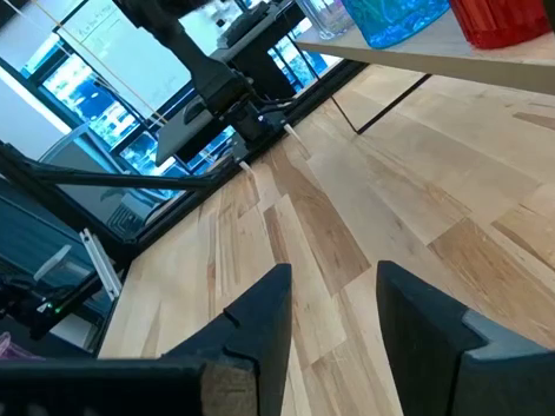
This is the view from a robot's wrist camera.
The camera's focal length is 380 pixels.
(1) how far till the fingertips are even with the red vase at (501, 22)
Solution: 2 inches along the approach axis.
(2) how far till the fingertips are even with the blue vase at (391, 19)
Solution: 5 inches along the approach axis.
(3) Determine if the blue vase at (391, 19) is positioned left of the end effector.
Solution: No.
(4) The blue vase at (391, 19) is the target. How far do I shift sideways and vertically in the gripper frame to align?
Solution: Move the gripper 2 inches to the right and 3 inches up.
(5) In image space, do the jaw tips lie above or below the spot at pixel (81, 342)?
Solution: In the photo, the jaw tips are above the spot at pixel (81, 342).
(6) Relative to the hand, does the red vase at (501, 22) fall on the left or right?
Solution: It's right for the red vase at (501, 22).
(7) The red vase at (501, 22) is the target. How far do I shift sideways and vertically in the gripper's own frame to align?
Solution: In the gripper frame, pointing the fingers straight at the red vase at (501, 22) calls for a shift of 2 inches to the right and 3 inches up.
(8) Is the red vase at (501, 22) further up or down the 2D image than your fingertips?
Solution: In the 2D image, the red vase at (501, 22) appears further up.
